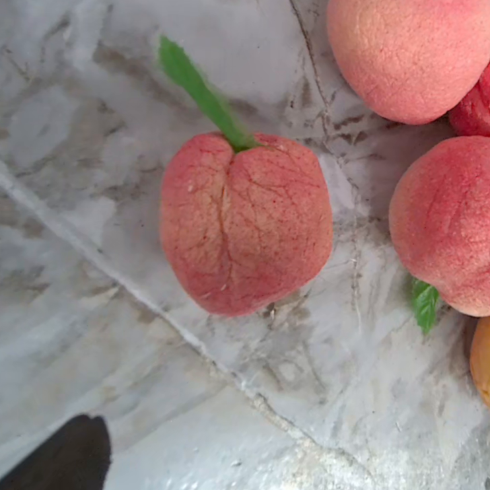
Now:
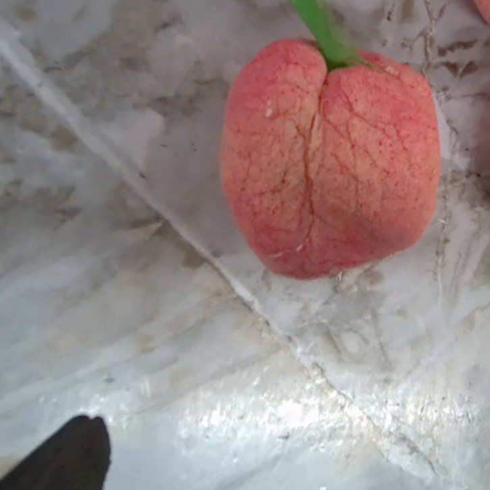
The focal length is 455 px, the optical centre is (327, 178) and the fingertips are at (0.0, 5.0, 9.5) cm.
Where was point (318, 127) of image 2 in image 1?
[227, 195]
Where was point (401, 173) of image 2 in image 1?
[292, 221]
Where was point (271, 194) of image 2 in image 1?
[197, 248]
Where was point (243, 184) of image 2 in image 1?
[176, 243]
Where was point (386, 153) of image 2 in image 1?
[279, 208]
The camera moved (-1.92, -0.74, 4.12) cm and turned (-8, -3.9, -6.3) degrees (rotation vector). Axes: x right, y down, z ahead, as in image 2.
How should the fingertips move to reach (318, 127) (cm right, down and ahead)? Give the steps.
In image 1: (227, 195)
Lens distortion: small
Corrected for the turn = (227, 195) rotated by (8, 3.9, 6.3) degrees = (261, 122)
Parallax in x = 261 - 318 = -57 px
Pixels from centre = 261 - 327 = -66 px
Depth = (focal length · move right - pixels from centre · move ahead) / parallax = (455 · (-1.92) - (-66) · 4.12) / (-57) = (-873.6 - (-271.92)) / (-57) = -601.68 / (-57) = 10.6 cm
Right of the camera = (x - centre x) · depth / focal length = (318 - 327) · 10.6 / 455 = -0.2 cm
Down from the camera = (y - centre y) · depth / focal length = (127 - 178) · 10.6 / 455 = -1.2 cm
From the fingertips = (right, down, depth) - fingertips = (-0.2, -1.2, 10.6) - (0.0, 5.0, 9.5) = (-0.2, -6.2, 1.1) cm
Would closing now pinch that exact spot? no
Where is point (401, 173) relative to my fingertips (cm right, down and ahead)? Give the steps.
In image 1: (292, 221)
Lens distortion: small
Corrected for the turn = (292, 221) rotated by (8, 3.9, 6.3) degrees = (322, 155)
Parallax in x = 322 - 401 = -79 px
Pixels from centre = 322 - 327 = -5 px
Depth = (focal length · move right - pixels from centre · move ahead) / parallax = (455 · (-1.92) - (-5) · 4.12) / (-79) = (-873.6 - (-20.6)) / (-79) = -853 / (-79) = 10.8 cm
Right of the camera = (x - centre x) · depth / focal length = (401 - 327) · 10.8 / 455 = 1.8 cm
Down from the camera = (y - centre y) · depth / focal length = (173 - 178) · 10.8 / 455 = -0.1 cm
From the fingertips = (right, down, depth) - fingertips = (1.8, -0.1, 10.8) - (0.0, 5.0, 9.5) = (1.8, -5.1, 1.3) cm
Would closing now pinch that exact spot? no
